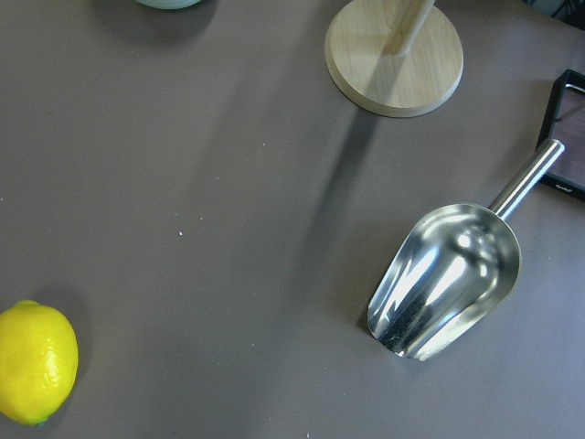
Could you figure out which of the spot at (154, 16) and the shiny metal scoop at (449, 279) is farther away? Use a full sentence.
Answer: Between the spot at (154, 16) and the shiny metal scoop at (449, 279), the object deeper in the scene is the spot at (154, 16).
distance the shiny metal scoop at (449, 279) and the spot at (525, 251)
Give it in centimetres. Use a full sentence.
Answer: The distance of the shiny metal scoop at (449, 279) from the spot at (525, 251) is about 9.6 centimetres.
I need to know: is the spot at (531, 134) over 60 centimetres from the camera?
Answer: no
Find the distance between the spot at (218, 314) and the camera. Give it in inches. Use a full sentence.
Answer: The z-distance from the camera to the spot at (218, 314) is 14.7 inches.
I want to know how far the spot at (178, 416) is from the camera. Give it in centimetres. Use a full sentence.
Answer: The spot at (178, 416) is at a depth of 35.1 centimetres.
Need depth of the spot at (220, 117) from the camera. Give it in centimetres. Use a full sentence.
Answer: In camera coordinates, the spot at (220, 117) has a depth of 42.3 centimetres.
